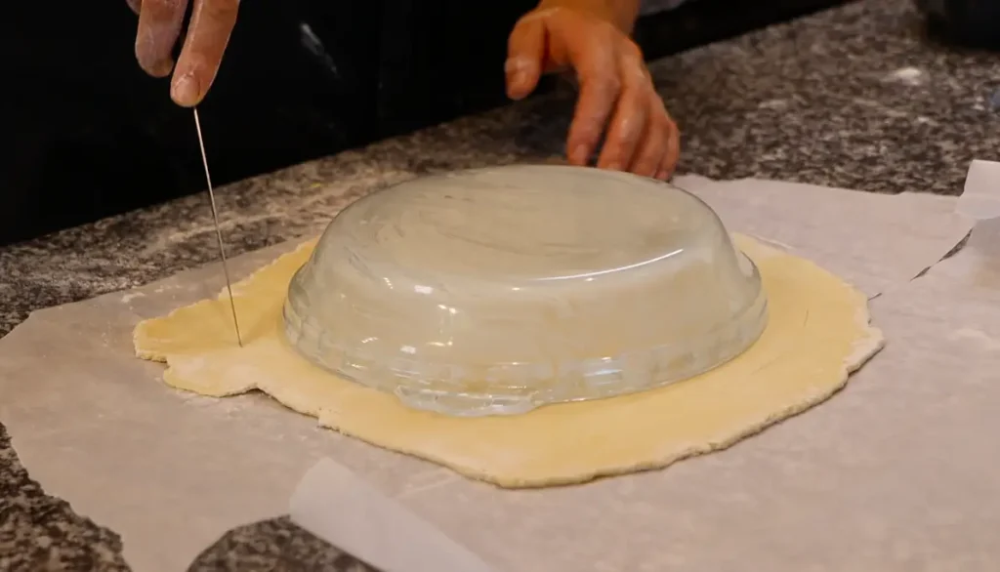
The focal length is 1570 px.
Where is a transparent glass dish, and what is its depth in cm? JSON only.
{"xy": [524, 289], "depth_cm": 75.4}
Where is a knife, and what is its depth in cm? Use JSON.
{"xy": [216, 227], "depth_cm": 90.9}
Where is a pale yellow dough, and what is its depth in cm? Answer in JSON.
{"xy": [555, 431], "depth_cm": 72.8}
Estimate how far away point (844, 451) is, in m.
0.71
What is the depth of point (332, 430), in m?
0.74
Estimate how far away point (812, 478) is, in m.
0.70
